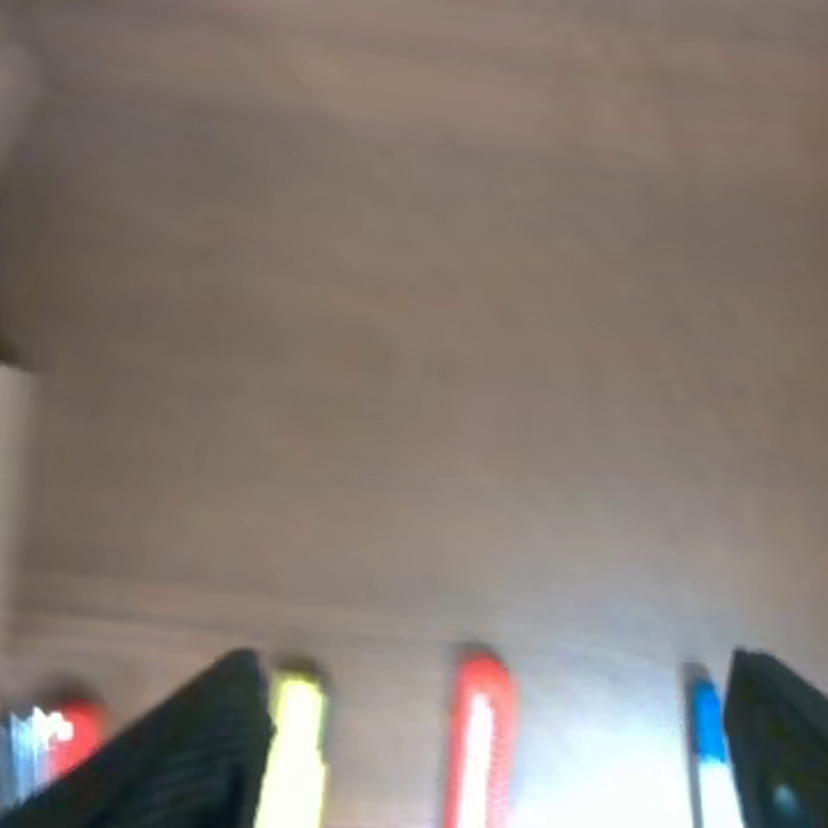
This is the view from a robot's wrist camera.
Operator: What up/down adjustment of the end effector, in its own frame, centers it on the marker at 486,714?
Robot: 215 mm down.
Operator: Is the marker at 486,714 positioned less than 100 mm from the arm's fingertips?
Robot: No.
